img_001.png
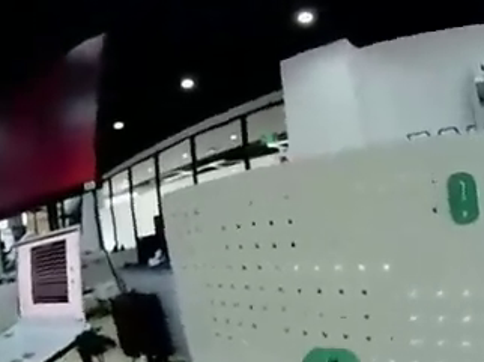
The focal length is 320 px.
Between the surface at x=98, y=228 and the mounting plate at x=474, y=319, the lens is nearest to the mounting plate at x=474, y=319.
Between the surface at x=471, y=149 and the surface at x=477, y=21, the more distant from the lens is the surface at x=477, y=21.
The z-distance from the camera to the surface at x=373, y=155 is 0.28 m.
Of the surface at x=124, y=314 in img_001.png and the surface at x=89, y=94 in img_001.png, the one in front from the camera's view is the surface at x=89, y=94 in img_001.png.
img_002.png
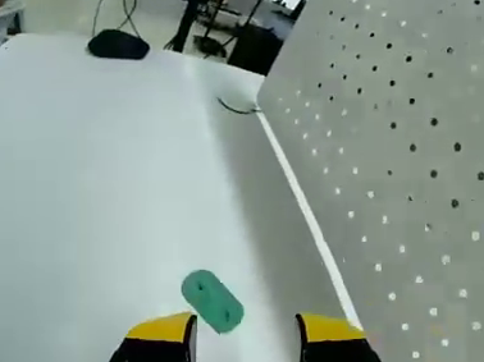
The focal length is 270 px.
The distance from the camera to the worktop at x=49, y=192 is 0.17 m.
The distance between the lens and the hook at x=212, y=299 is 0.16 m.
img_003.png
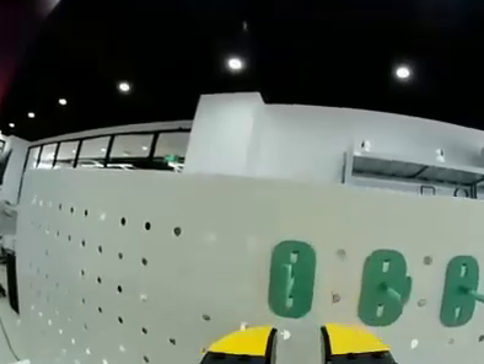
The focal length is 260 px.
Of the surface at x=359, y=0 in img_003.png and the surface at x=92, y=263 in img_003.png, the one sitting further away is the surface at x=359, y=0 in img_003.png.
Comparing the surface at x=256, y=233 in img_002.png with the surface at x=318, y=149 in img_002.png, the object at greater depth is the surface at x=318, y=149 in img_002.png.
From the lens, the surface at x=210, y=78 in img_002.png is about 0.41 m away.
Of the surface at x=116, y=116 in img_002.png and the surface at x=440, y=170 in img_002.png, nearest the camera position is the surface at x=440, y=170 in img_002.png.
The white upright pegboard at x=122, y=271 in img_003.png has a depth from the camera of 0.17 m.
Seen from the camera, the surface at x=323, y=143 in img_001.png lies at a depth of 2.69 m.
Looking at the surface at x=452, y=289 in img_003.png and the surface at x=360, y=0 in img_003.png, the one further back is the surface at x=360, y=0 in img_003.png.
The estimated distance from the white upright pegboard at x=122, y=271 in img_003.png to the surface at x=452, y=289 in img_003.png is 0.22 m.
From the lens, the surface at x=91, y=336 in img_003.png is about 0.18 m away.
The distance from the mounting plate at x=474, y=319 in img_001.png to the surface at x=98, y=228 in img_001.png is 6.70 m.
